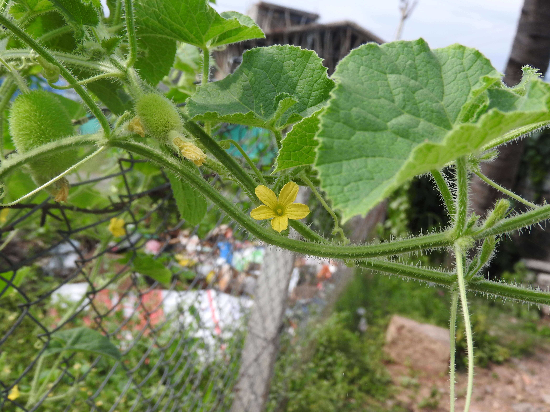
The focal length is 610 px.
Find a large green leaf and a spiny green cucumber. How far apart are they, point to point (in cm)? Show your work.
Large green leaf: pixel (265, 89), depth ≈ 22.3 cm
Spiny green cucumber: pixel (39, 132), depth ≈ 21.4 cm
Offset across the image ≈ 8.1 cm
Depth offset = 22.3 - 21.4 = 0.9 cm
Straight-line distance = sqrt(offset across the image^2 + depth offset^2) = sqrt(8.1^2 + 0.9^2) = 8.1 cm
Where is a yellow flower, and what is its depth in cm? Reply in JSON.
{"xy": [279, 206], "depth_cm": 20.7}
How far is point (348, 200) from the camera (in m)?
0.152
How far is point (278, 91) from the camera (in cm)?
22.3
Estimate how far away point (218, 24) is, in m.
0.224
